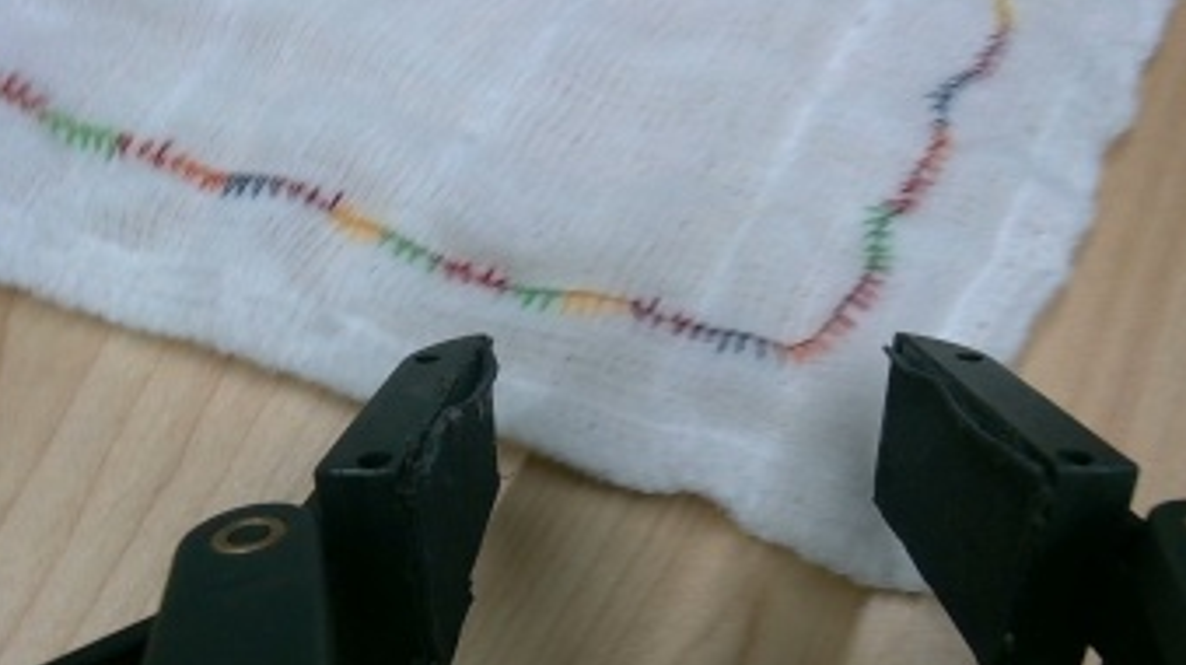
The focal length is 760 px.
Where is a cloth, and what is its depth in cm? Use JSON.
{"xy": [683, 187], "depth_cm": 13.2}
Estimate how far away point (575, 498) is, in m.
0.111
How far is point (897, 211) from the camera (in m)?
0.133
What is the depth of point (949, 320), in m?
0.126
